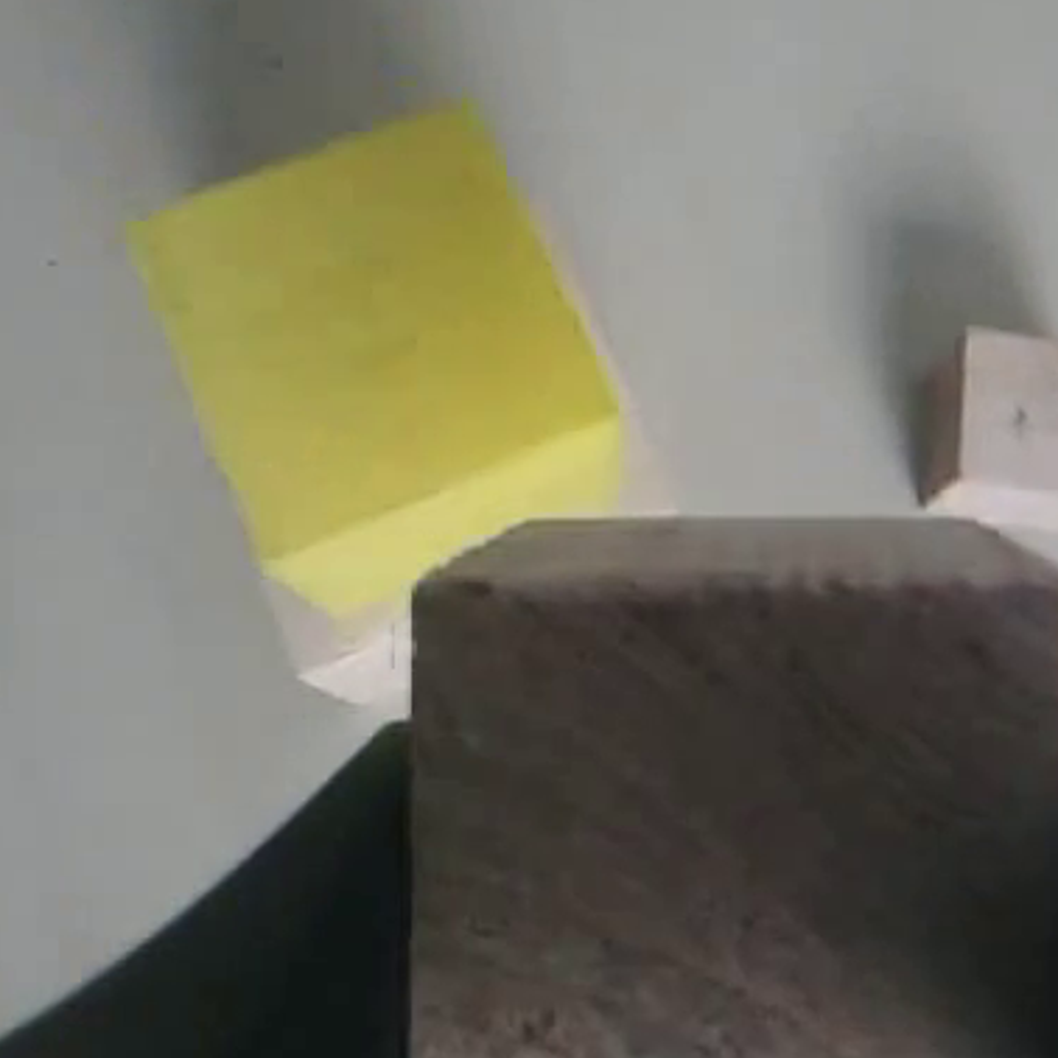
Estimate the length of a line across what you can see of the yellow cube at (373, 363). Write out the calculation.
Physical span ≈ 6.0 cm
Edges: (204, 433), (561, 286)
Apparent span = sqrt((561 - 204)^2 + (433 - 286)^2) = 386 px
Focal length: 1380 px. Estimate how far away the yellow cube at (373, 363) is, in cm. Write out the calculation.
Depth = focal length * physical span / apparent span = 1380 * 6.0 / 386 = 21.5 cm
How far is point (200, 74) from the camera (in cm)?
37.7
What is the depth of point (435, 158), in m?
0.230
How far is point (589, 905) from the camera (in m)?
0.092
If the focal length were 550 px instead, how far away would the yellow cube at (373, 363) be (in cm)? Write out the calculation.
Depth = focal length * physical span / apparent span = 550 * 6.0 / 386 = 8.5 cm
